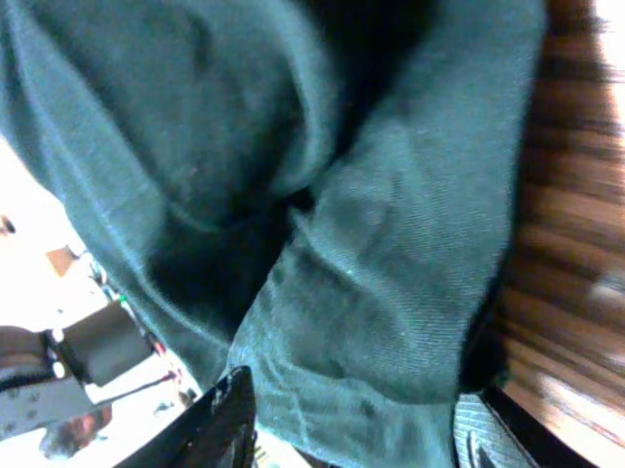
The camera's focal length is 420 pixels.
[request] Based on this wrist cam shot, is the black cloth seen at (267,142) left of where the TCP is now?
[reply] yes
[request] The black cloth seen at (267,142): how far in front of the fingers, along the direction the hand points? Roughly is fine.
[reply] 2 cm
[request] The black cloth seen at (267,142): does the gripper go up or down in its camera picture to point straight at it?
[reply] up
